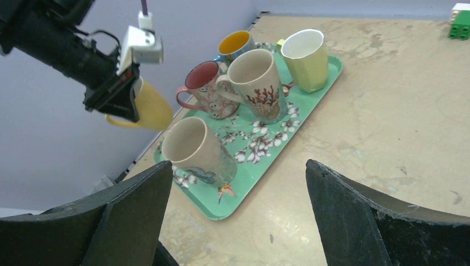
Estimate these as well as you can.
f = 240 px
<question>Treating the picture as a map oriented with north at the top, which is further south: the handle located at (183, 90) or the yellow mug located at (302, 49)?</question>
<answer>the handle</answer>
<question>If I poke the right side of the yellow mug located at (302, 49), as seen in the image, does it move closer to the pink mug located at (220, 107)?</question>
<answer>yes</answer>
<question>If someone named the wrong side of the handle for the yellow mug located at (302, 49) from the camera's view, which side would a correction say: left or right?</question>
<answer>right</answer>
